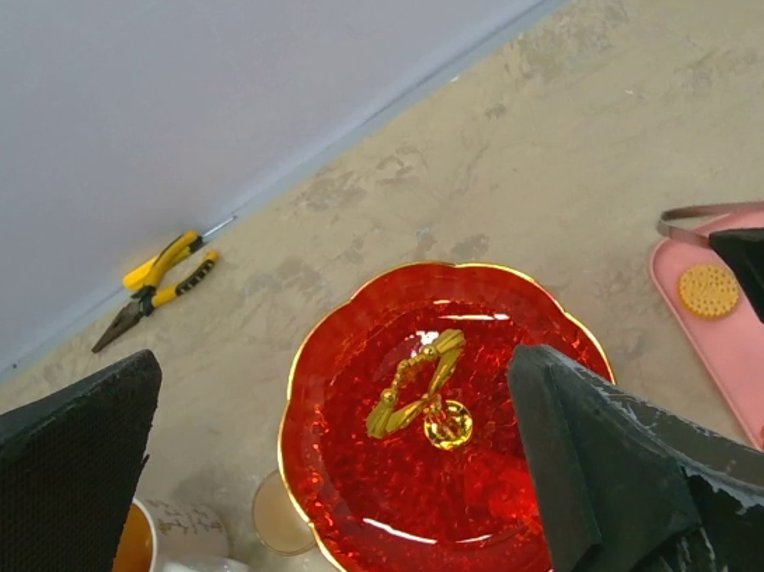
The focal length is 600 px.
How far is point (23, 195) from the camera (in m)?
0.54
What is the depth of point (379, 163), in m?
0.65
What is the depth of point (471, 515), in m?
0.27
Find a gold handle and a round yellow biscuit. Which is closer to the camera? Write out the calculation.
Gold handle: at (447, 418), depth ≈ 29.3 cm
Round yellow biscuit: at (707, 286), depth ≈ 51.0 cm
Depths: 29.3 < 51.0
Answer: gold handle
